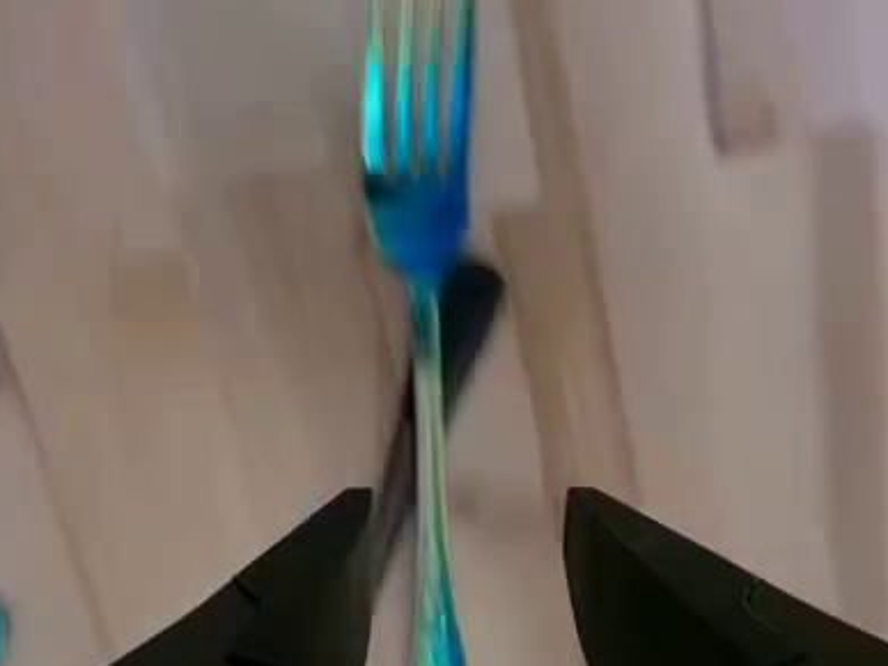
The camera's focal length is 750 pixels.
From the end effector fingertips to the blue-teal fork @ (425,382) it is 8.6cm.
